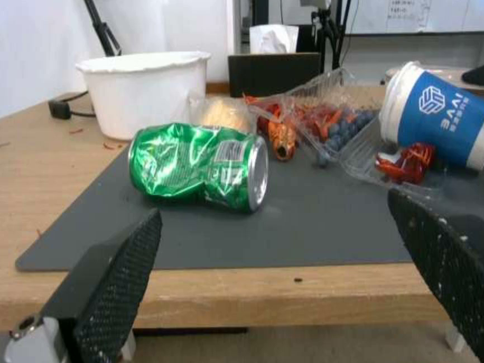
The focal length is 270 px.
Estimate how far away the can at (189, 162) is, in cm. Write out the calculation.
True size ~ 14.5 cm
Opposite edges: (129, 153), (268, 175)
Apparent size = sqrt((268 - 129)**2 + (175 - 153)**2) = 141 px
Distance = focal length * true size / apparent size = 270 * 14.5 / 141 = 27.8 cm
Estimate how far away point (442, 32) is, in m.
2.38
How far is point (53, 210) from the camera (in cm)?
29.5
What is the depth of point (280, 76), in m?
0.68
